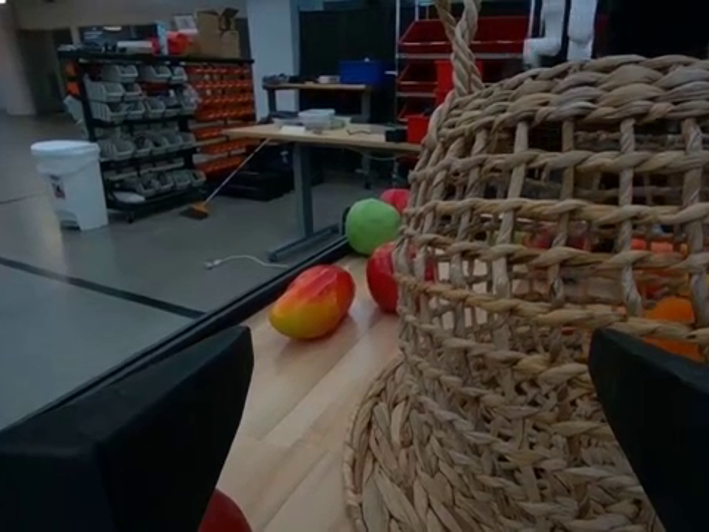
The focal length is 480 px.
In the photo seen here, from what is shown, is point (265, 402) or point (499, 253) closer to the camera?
point (499, 253)

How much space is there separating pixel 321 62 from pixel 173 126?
1.34 metres

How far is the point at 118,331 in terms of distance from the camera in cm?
209.0

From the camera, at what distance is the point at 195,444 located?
3.22 inches

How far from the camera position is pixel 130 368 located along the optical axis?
406 millimetres

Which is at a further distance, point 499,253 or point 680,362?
point 499,253

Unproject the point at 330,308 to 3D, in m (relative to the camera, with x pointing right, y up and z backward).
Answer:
(-0.022, -0.040, -0.458)

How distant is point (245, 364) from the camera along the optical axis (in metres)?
0.10

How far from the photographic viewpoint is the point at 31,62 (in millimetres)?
5350

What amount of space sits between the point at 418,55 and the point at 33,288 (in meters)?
2.93

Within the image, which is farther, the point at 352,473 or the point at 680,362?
the point at 352,473

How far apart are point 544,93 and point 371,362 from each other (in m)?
0.30

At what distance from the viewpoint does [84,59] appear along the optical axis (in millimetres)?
3177

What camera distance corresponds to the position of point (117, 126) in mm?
3354

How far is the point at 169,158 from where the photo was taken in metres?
3.66

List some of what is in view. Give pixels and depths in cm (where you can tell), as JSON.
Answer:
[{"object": "white cylindrical bin", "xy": [71, 182], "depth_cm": 306.7}, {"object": "pale workbench", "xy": [318, 136]}]

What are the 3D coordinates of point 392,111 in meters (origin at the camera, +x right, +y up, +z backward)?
(0.289, 1.163, -3.600)

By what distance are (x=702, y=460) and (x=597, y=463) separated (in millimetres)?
101
